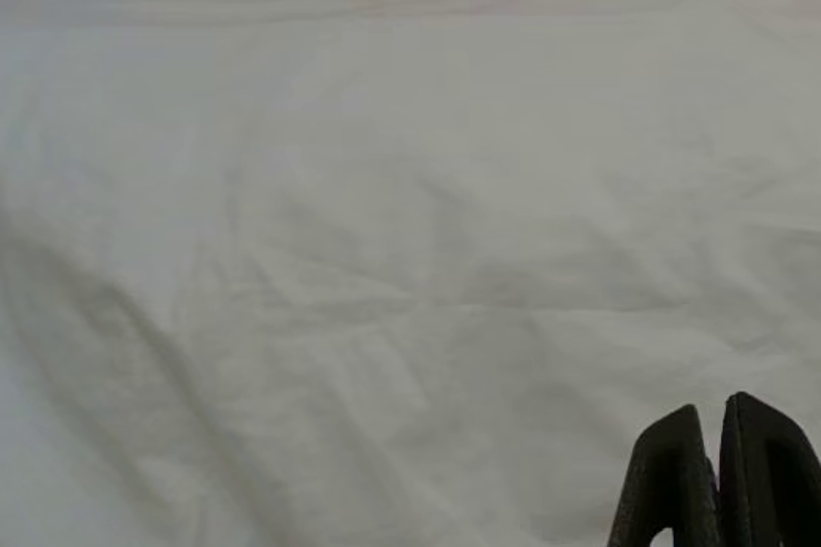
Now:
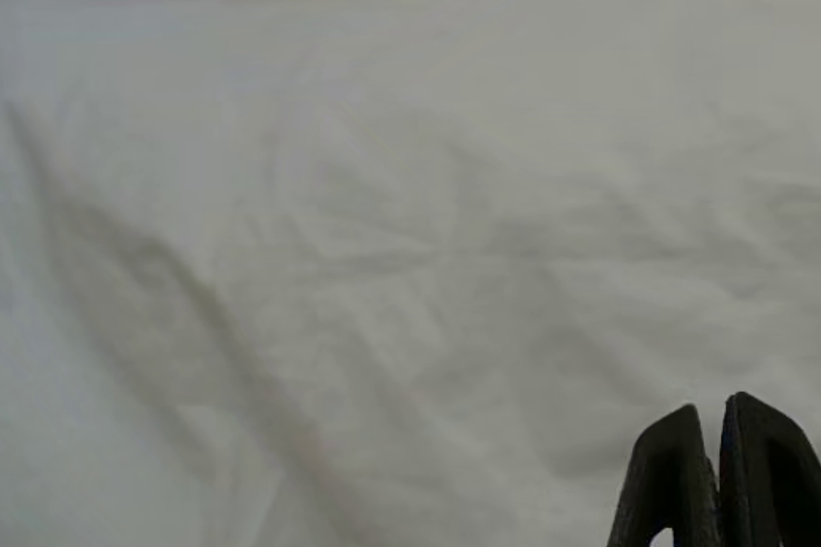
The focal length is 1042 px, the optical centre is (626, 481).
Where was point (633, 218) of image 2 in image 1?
[625, 264]
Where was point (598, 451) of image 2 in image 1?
[586, 513]
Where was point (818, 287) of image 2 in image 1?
out of view
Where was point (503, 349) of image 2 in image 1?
[485, 405]
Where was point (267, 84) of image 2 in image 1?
[233, 117]
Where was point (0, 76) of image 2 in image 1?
out of view
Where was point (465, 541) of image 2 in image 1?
out of view
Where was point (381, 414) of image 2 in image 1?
[353, 473]
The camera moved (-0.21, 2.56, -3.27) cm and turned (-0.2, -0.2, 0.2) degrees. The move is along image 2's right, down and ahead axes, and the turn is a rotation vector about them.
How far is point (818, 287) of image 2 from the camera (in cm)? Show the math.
Match in image 1: out of view, so can't triangulate
Depth ~ 44.5 cm
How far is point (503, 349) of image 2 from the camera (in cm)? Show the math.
Match in image 1: (485, 405)
Lens distortion: small
With the camera's turn undone = (485, 405) rotated by (0.2, 0.2, -0.2) degrees = (488, 402)
Shift in y = 402 - 349 = 53 px
Pixels from centre = 402 - 481 = -79 px
Depth = (focal length * move down - pixels from centre * move ahead) / shift = (1042 * 2.56 - (-79) * (-3.27)) / 53 = (2667.52 - 258.33) / 53 = 2409.19 / 53 = 45.5 cm
